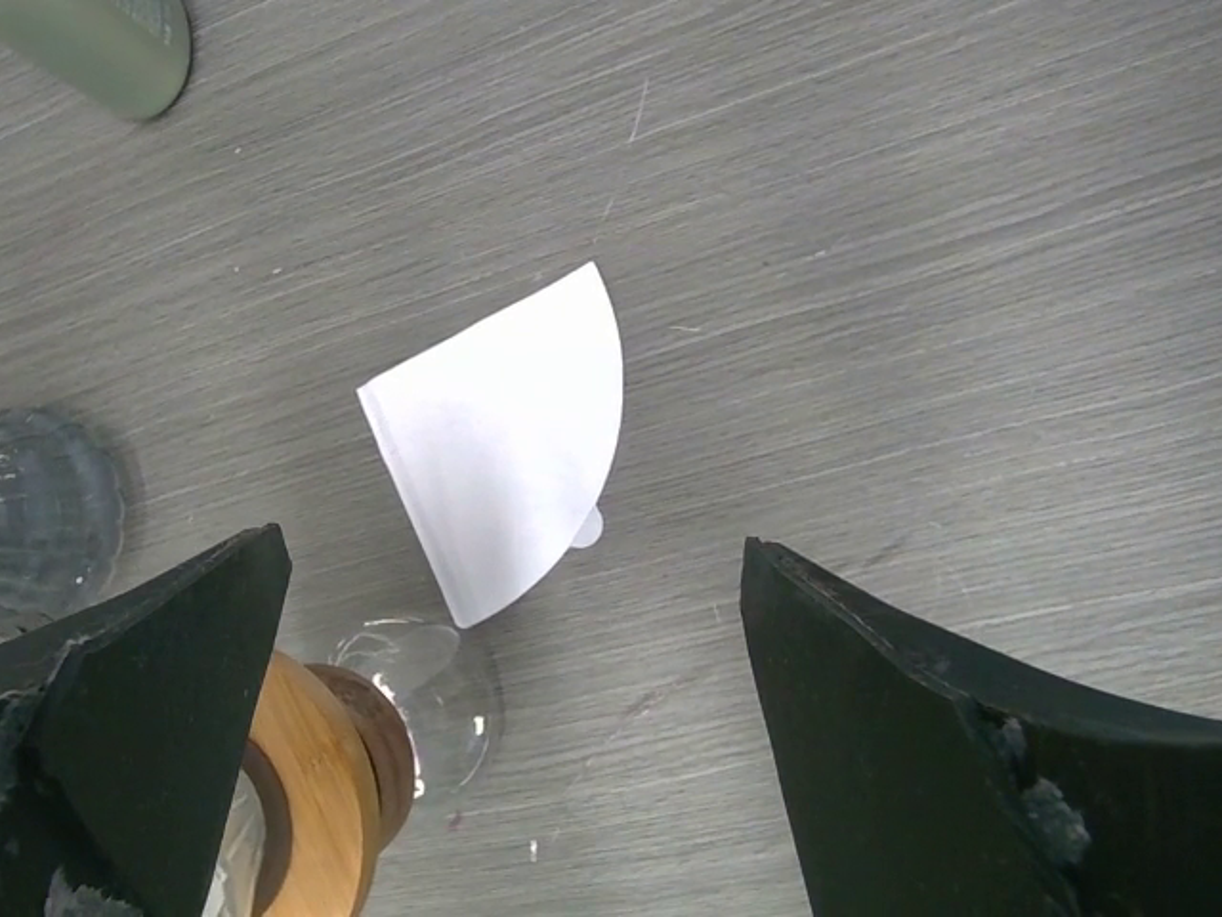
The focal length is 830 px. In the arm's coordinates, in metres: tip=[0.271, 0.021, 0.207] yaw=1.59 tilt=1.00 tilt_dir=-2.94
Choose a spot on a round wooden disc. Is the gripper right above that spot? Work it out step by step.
Round wooden disc: at (302, 730)
Spot straight below the gripper: (647, 545)
Gap right in the image ~ -0.070 m
Gap up in the image ~ -0.048 m
Image right, in the arm's axes = (cos(yaw), sin(yaw)) = (cos(1.59), sin(1.59)) = (-0.019, 1.000)
Image up, in the arm's axes = (-sin(yaw), cos(yaw)) = (-1.000, -0.019)
Move = gap right * image right + gap up * image up = -0.070 * (-0.019, 1.000) + (-0.048) * (-1.000, -0.019) = (0.049, -0.069) m
Target = tip + move = (0.271, 0.021) + (0.049, -0.069) = (0.320, -0.048) m
Length of the move = sqrt(0.049**2 + (-0.069)**2) = 0.085 m
Lined up (within 0.02 m)? 0.085 >= 0.02, so no
